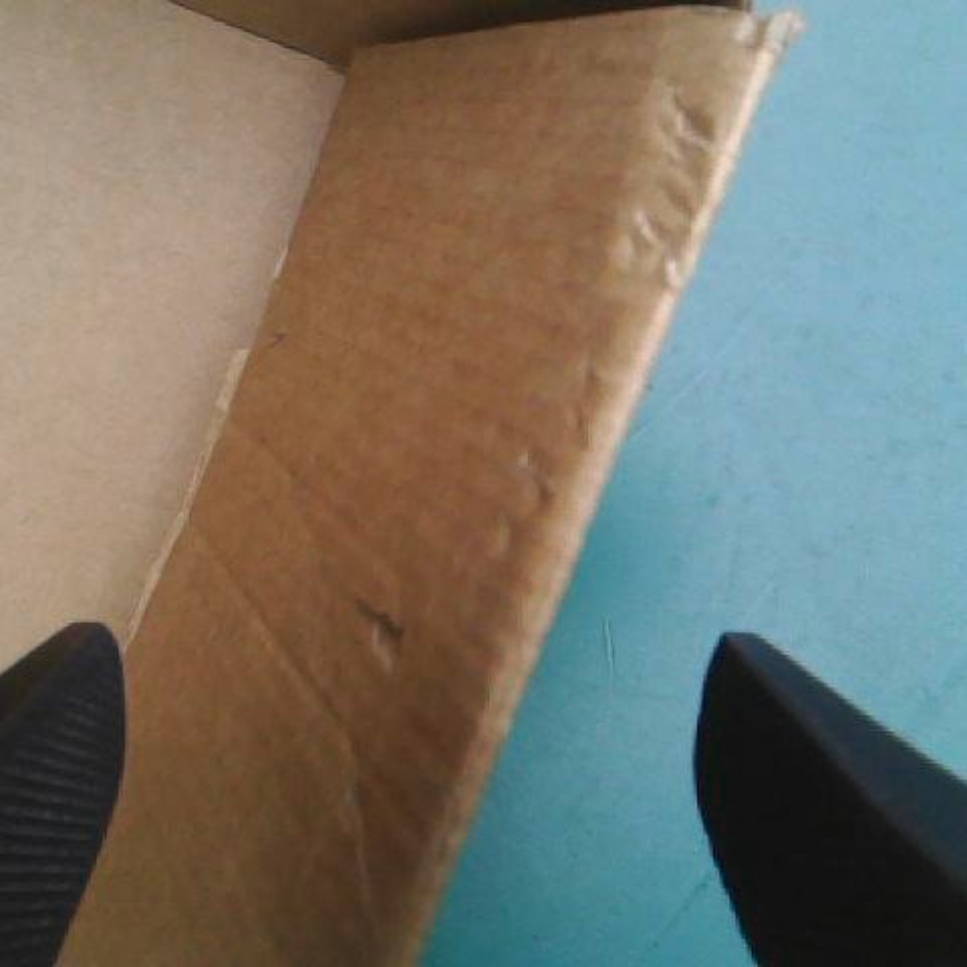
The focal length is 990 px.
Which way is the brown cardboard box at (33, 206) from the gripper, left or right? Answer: left
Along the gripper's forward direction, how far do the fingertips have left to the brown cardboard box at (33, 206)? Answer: 11.7 cm
